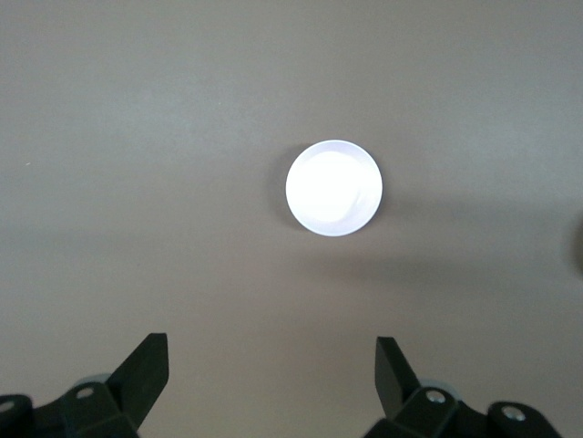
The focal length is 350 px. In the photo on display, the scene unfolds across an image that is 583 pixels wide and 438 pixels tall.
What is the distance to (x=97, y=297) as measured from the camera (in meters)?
0.53

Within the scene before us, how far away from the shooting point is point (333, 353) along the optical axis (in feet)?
1.72

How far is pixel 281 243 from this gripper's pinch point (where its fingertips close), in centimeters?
33.9

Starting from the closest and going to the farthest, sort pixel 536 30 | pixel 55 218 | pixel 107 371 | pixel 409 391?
pixel 409 391 < pixel 536 30 < pixel 55 218 < pixel 107 371

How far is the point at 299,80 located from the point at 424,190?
223 mm

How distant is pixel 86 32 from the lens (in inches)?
18.21

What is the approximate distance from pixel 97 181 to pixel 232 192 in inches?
7.59

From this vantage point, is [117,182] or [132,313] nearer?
[117,182]

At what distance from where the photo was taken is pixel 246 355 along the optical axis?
0.53 metres

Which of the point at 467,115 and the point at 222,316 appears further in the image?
the point at 222,316

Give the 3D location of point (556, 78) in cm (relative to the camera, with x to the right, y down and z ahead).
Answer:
(33.5, -18.5, 44.8)

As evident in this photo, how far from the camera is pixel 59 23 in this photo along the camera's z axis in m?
0.46

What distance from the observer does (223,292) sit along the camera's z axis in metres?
0.52

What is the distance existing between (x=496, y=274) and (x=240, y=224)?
14.49 inches

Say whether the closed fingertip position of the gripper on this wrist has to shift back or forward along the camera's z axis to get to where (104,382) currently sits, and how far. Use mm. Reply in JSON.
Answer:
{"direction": "back", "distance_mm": 49}

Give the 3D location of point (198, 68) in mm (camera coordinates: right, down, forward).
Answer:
(-127, -203, 464)

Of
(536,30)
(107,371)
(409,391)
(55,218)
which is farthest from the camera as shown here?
(107,371)

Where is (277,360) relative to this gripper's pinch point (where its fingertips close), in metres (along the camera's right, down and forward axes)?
(-0.015, 0.146, 0.367)

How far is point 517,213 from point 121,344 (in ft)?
1.99

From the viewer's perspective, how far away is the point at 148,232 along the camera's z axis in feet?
1.66

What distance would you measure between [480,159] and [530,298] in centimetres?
21.4

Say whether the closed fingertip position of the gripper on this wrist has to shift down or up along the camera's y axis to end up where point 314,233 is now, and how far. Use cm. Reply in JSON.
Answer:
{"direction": "up", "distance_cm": 4.8}

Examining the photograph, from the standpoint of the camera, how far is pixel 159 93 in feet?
1.55

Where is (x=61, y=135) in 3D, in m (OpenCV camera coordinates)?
(-0.324, -0.121, 0.487)

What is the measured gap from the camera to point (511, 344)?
1.678 feet

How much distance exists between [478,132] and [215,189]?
362mm

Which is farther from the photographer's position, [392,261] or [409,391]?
[392,261]
